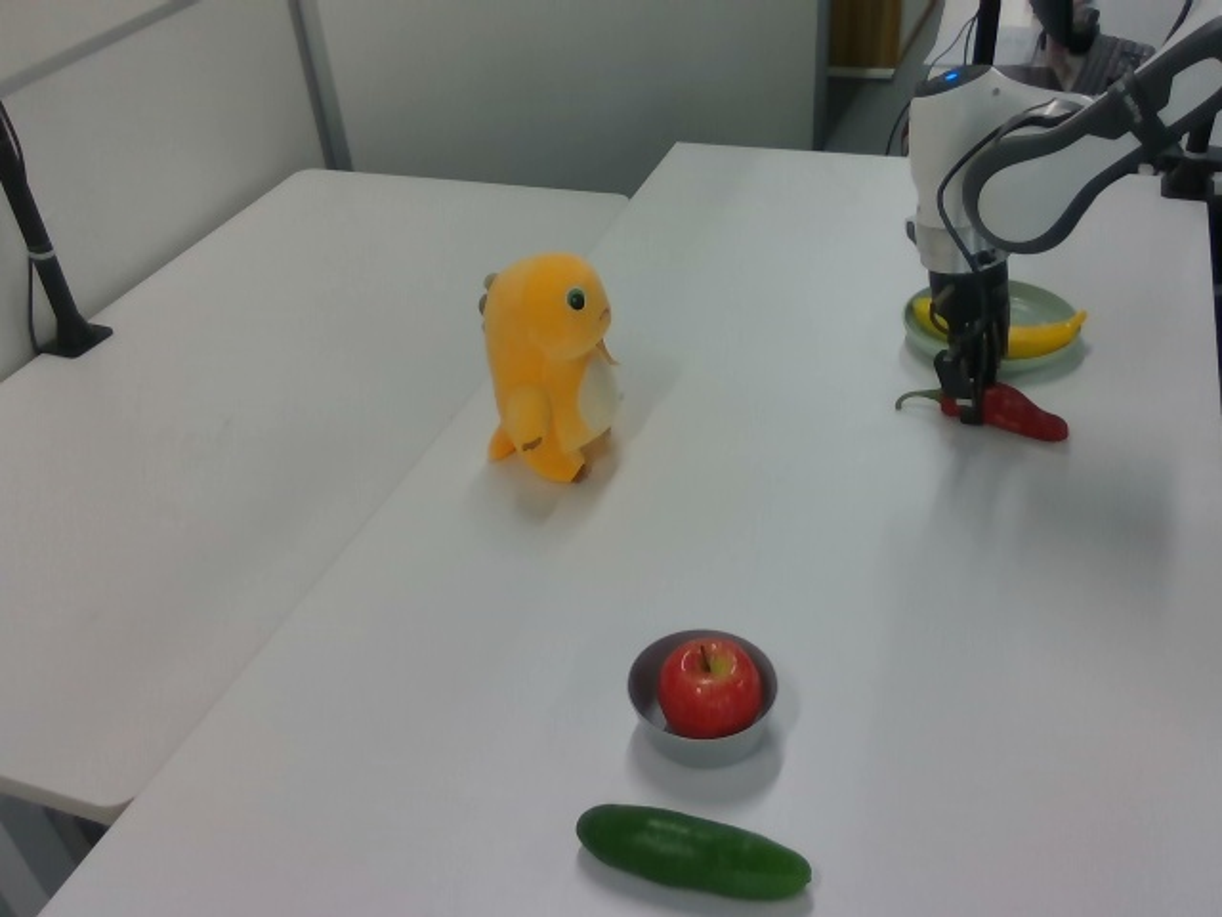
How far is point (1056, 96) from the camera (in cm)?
104.2
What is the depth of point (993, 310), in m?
1.153
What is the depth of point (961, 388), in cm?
118.1
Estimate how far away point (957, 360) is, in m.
1.155
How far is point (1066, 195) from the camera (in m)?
0.954
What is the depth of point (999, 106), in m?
1.044
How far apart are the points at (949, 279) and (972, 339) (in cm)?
7.0
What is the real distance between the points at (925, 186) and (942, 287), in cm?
10.7
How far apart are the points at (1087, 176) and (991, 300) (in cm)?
21.7
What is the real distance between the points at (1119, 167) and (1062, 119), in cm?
9.7
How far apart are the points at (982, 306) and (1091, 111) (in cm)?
25.5
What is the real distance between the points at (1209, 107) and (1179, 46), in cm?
5.2
